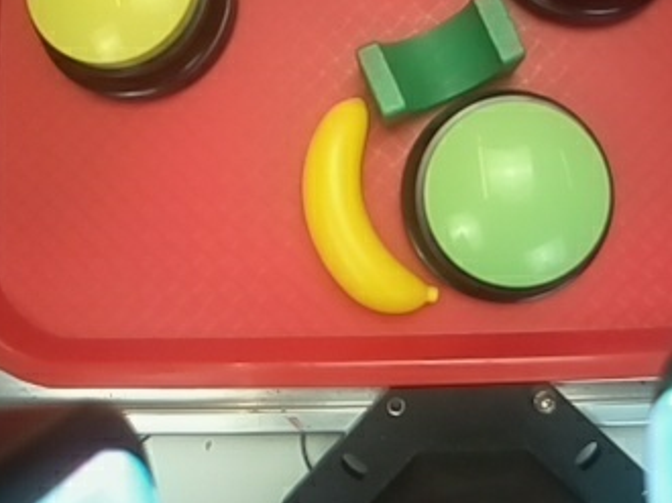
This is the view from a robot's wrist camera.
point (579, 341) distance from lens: 26.9 cm.
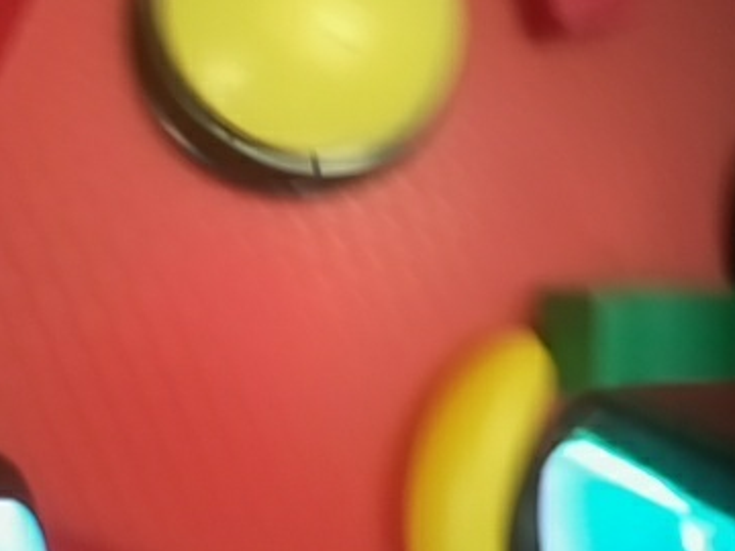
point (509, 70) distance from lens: 19.9 cm.
